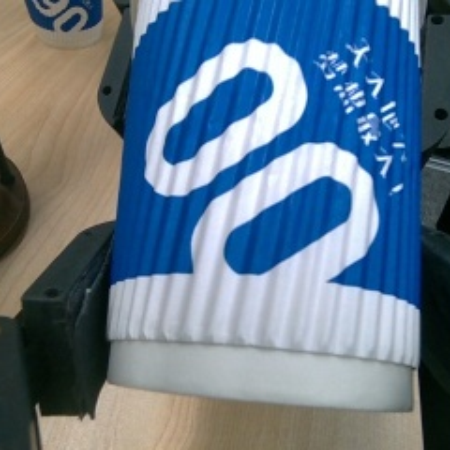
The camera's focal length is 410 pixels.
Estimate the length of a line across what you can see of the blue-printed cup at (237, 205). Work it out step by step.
True size: about 5.2 cm
Endpoints: (119, 205), (419, 205)
Size in the image = 419 - 119 = 300 px
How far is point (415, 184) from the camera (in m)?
0.070
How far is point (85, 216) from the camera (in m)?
0.242
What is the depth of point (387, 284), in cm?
6.1
